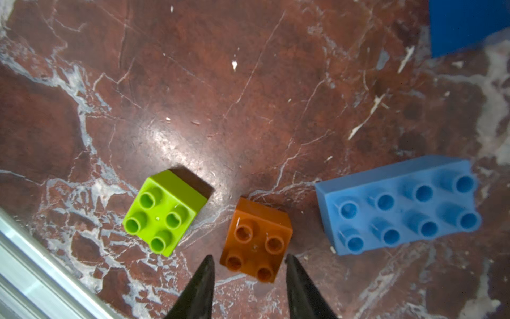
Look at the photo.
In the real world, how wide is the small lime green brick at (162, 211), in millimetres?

30

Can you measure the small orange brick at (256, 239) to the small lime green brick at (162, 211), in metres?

0.052

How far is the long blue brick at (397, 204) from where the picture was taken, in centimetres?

8.4

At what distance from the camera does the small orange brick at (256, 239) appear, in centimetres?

9.2

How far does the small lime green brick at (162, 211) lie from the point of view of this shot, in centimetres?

9.6

